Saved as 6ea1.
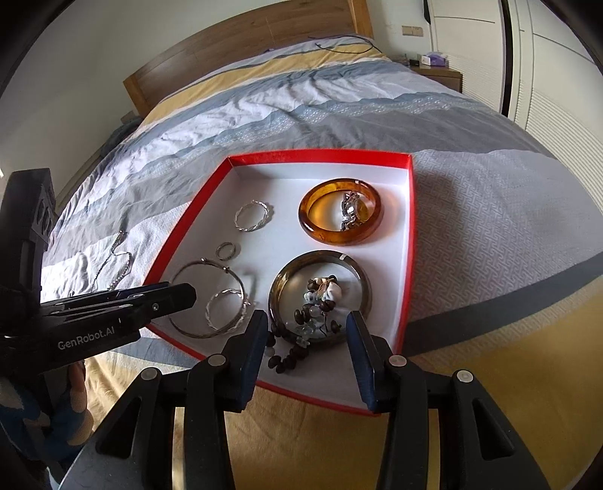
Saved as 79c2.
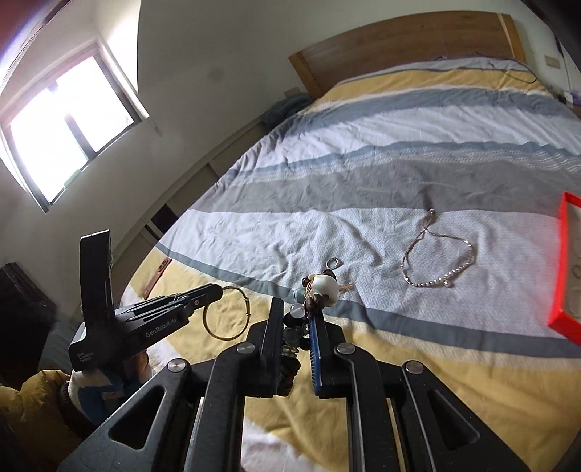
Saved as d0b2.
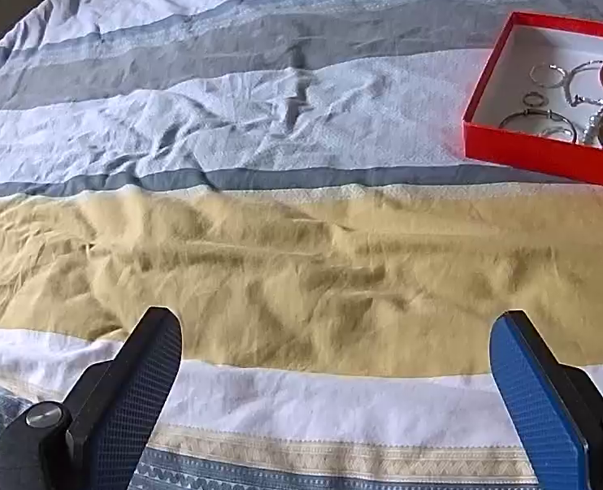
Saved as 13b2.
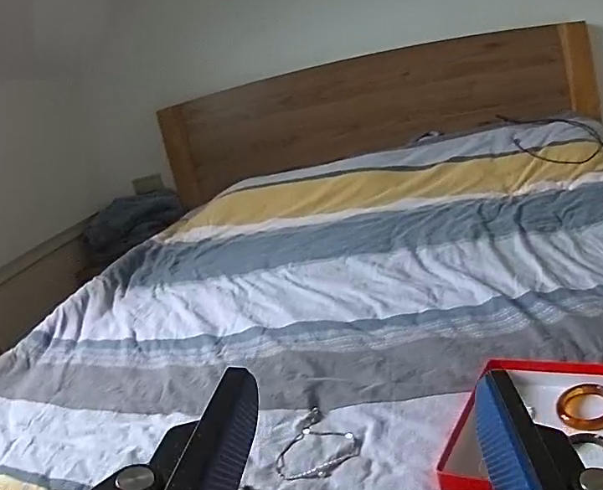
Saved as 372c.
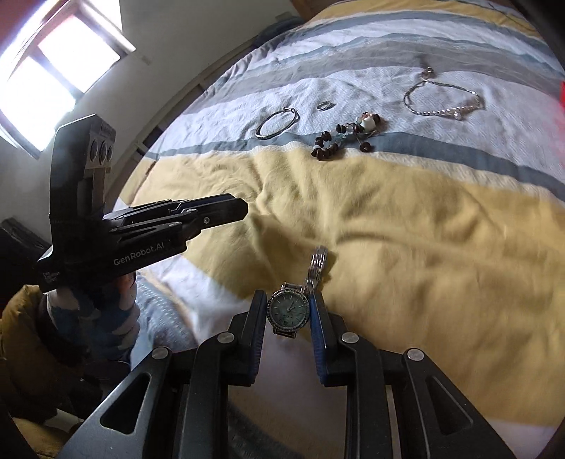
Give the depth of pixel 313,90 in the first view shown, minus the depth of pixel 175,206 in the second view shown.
-86.1 cm
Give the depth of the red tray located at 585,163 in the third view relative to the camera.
Approx. 33.0 cm
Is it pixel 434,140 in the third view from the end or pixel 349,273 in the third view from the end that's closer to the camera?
Pixel 349,273 in the third view from the end
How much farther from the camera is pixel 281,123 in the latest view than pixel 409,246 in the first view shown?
13.0 cm
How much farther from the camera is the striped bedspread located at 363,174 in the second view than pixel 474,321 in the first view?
32.8 cm
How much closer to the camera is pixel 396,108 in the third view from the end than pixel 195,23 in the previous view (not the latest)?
167.1 cm
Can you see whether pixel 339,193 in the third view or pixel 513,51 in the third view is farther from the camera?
Pixel 513,51 in the third view
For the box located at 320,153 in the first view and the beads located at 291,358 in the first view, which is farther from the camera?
The box
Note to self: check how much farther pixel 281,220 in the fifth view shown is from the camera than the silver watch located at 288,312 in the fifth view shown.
Approx. 7.7 cm
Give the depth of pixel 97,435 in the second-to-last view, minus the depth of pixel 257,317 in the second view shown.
42.7 cm
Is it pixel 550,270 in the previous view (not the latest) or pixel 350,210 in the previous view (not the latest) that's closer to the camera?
Pixel 550,270 in the previous view (not the latest)
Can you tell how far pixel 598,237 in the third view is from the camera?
Approx. 30.8 cm
